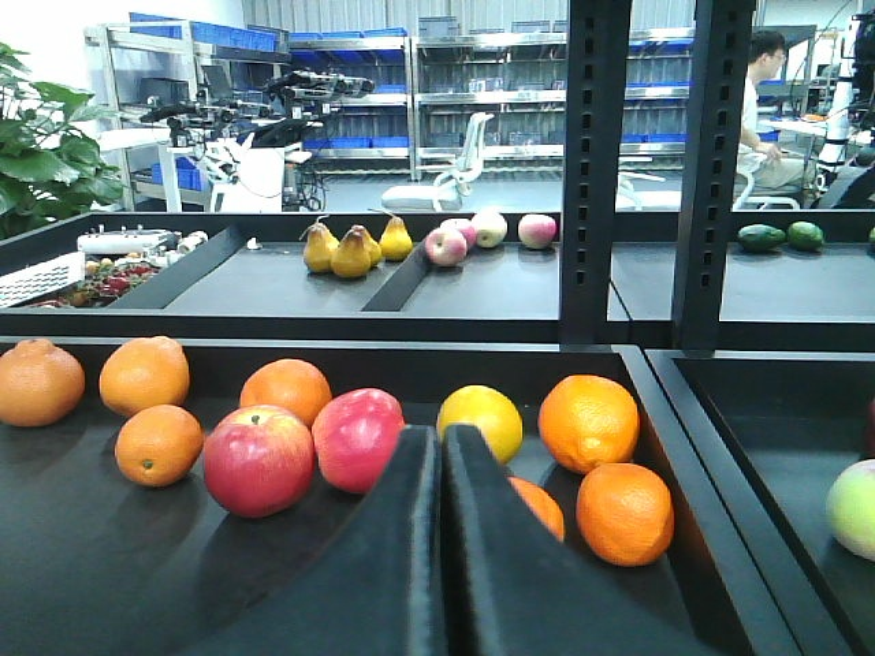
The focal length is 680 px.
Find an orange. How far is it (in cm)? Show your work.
Pixel: (41, 376)
Edge pixels: (42, 339), (42, 425)
Apparent size = 425 - 339 = 86 px
Real size ~ 9.5 cm
Distance = focal length * real size / apparent size = 680 * 9.5 / 86 = 75.1 cm
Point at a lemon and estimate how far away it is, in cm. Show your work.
Pixel: (481, 406)
Edge pixels: (443, 403), (522, 437)
Apparent size = sqrt((522 - 443)**2 + (437 - 403)**2) = 86 px
Real size ~ 8.0 cm
Distance = focal length * real size / apparent size = 680 * 8.0 / 86 = 63.3 cm
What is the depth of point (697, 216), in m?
0.730
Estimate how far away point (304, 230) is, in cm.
156.6
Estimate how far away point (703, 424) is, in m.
0.608
